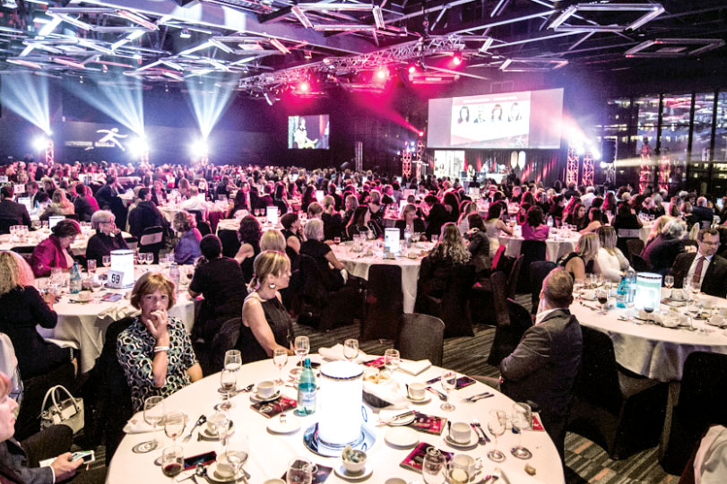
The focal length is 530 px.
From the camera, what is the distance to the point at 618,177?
1566 cm

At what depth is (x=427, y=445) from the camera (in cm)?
241

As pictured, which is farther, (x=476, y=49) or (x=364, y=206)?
(x=476, y=49)

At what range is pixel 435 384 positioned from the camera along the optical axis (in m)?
3.09

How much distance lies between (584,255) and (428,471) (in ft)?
14.5

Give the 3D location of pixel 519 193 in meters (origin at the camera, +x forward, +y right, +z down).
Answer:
(14.74, 4.39, -1.40)

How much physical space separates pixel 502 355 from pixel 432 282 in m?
1.50

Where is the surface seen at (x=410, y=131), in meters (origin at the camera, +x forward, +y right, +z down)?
(21.66, 1.95, -4.61)

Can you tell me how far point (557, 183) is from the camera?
54.0ft

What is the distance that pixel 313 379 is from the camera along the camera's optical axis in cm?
281

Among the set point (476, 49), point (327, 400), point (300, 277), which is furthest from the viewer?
point (476, 49)

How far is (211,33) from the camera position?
12402 millimetres

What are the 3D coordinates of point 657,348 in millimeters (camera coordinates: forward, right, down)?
(4126, 2287, 816)

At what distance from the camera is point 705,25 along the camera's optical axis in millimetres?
10053

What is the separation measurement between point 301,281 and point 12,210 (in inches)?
204

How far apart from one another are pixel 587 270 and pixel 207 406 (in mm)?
4569

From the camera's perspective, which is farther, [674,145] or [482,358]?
[674,145]

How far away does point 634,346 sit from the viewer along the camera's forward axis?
4.23 m

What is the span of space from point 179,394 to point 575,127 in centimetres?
1597

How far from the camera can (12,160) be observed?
22.5 m

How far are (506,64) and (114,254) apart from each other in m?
12.2

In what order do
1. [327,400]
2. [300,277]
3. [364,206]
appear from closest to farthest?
[327,400]
[300,277]
[364,206]

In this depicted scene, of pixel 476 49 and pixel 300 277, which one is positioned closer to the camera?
pixel 300 277
